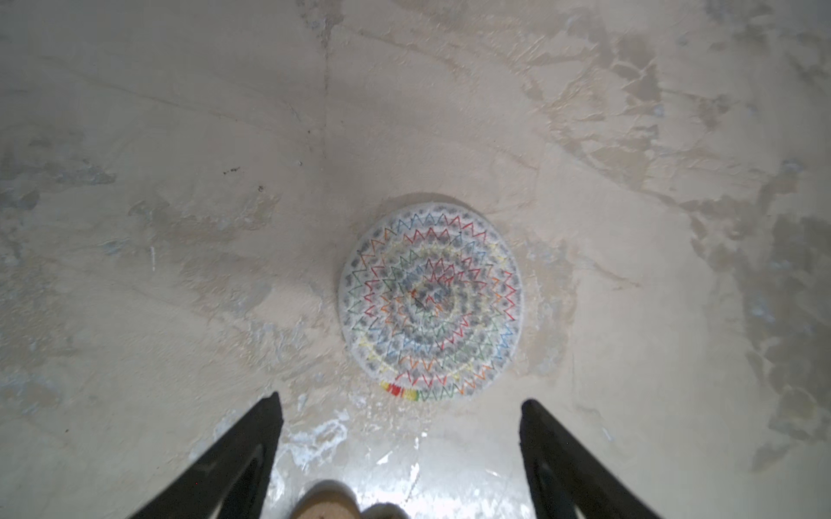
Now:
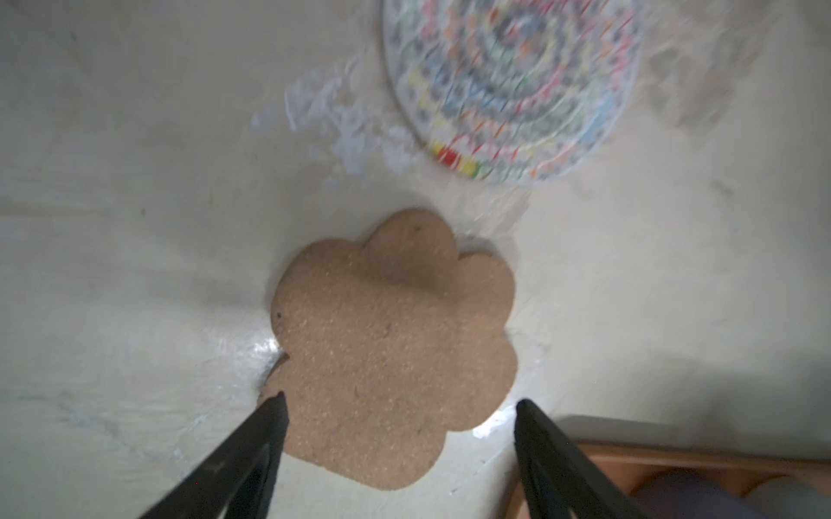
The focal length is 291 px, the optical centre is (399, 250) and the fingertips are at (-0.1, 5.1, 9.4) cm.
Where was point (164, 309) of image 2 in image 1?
out of view
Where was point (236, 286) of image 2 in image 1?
out of view
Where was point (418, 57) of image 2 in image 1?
[364, 328]
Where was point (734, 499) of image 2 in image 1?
out of view
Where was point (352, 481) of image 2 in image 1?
out of view
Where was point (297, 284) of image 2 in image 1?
out of view
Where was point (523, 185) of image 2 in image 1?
[455, 401]
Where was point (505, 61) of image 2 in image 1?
[426, 318]
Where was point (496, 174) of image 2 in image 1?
[433, 396]
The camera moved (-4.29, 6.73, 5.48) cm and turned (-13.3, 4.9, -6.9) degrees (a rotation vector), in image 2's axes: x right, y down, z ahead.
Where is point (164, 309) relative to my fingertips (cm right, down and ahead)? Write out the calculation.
Same point in image 1: out of view, so can't triangulate
Estimated depth ~ 11.7 cm
Right of the camera ~ -9.4 cm
Down from the camera ~ 2.2 cm
Offset = (right, down, depth) - fingertips = (-9.4, 2.2, 11.7) - (-0.1, 5.1, 9.4) = (-9.3, -2.9, 2.3) cm
Between the fingers? no
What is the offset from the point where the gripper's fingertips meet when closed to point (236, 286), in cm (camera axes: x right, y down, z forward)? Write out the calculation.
Same point in image 1: out of view, so can't triangulate
Estimated depth ~ 12.0 cm
Right of the camera = (x - centre x) * depth / focal length = (236 - 399) * 12.0 / 291 = -6.7 cm
Down from the camera = (y - centre y) * depth / focal length = (286 - 250) * 12.0 / 291 = 1.5 cm
Offset = (right, down, depth) - fingertips = (-6.7, 1.5, 12.0) - (-0.1, 5.1, 9.4) = (-6.6, -3.6, 2.6) cm
Between the fingers? no
